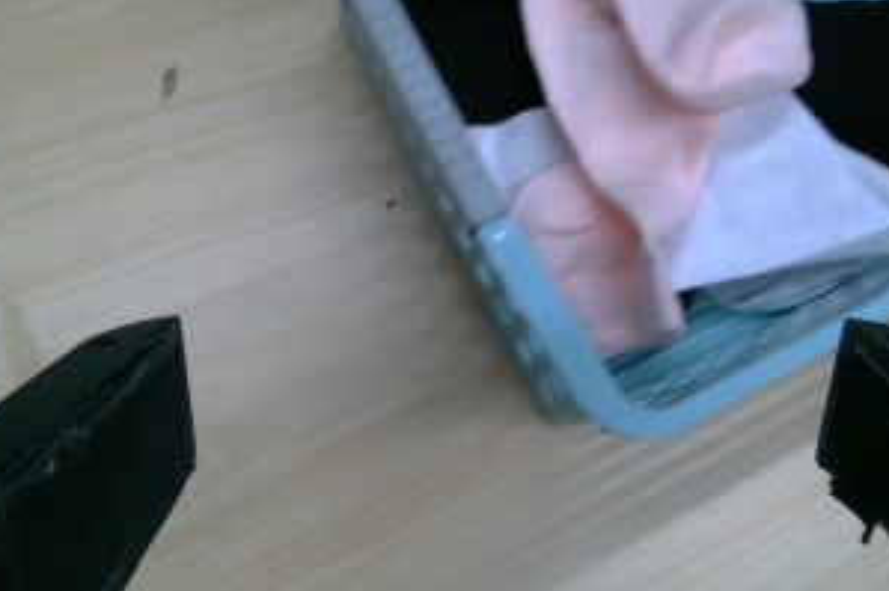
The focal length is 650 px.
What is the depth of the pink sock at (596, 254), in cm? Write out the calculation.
Real span ≈ 7.1 cm
Edge pixels: (544, 173), (652, 343)
Span in the image = √((652 − 544)² + (343 − 173)²) = 201 px
Depth = focal length × real span ÷ span in the image = 650 × 7.1 ÷ 201 = 23.0 cm
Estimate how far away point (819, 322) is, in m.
0.183
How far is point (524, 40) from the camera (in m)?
0.266
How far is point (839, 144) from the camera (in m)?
0.245
